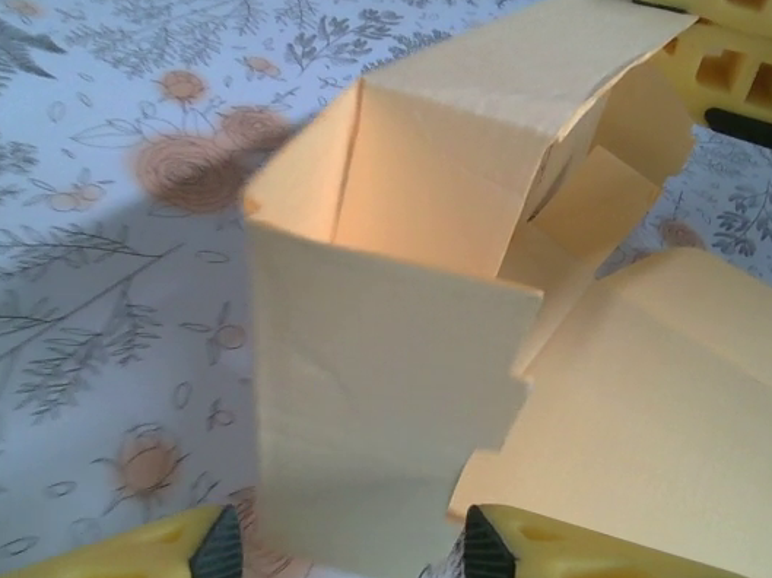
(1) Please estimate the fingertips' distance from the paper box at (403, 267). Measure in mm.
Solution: 47
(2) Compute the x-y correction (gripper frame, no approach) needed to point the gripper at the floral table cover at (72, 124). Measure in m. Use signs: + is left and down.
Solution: 0.107, -0.046
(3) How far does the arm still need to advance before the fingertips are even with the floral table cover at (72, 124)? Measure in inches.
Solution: 6.3
